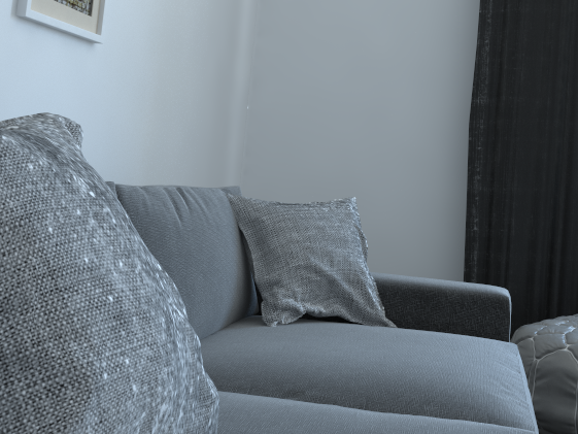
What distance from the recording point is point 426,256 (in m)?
3.92

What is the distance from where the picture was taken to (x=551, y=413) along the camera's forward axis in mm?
2919

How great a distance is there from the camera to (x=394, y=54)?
3.92 m

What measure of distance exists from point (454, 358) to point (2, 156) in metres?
1.37

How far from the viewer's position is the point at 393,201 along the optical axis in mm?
3945

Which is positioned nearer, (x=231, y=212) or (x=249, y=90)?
(x=231, y=212)

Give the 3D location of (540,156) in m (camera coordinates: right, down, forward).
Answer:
(1.02, -0.24, 3.67)

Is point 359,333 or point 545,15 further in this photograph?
point 545,15

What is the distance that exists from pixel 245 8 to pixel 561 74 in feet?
4.44

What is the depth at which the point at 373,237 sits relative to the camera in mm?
3966

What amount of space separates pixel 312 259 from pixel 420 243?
1.52 metres

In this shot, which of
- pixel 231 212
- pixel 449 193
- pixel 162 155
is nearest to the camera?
pixel 231 212

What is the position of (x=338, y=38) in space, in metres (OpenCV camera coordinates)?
(0.22, -0.79, 3.97)

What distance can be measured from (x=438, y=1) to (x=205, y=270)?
2.18 m

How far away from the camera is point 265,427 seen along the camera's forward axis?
145 centimetres

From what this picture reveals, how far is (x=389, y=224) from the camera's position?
13.0ft

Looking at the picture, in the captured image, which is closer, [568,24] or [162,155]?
[162,155]

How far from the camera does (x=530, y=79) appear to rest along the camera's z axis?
3659 millimetres

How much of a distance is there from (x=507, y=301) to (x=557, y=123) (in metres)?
1.30

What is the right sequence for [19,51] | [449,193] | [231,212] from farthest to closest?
1. [449,193]
2. [231,212]
3. [19,51]

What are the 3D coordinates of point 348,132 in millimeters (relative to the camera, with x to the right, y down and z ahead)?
(262, -369, 3974)

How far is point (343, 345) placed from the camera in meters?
2.15

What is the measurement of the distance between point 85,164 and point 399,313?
1.65 metres
